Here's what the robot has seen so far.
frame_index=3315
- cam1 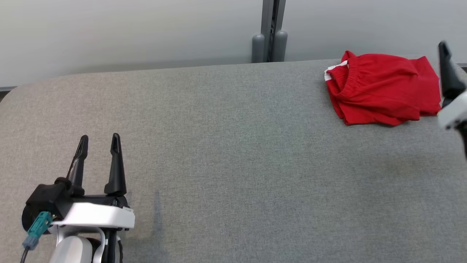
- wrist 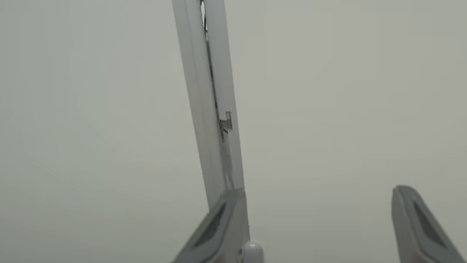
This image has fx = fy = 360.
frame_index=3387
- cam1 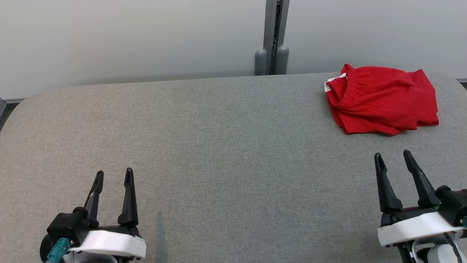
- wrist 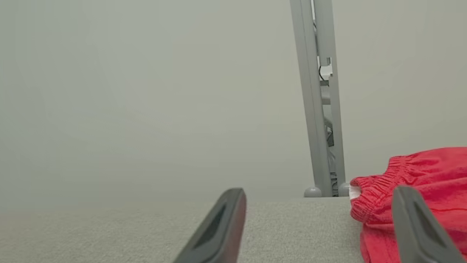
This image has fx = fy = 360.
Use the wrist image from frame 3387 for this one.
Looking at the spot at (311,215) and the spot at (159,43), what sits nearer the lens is the spot at (311,215).
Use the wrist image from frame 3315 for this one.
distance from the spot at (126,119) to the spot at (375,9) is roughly 43.4 cm
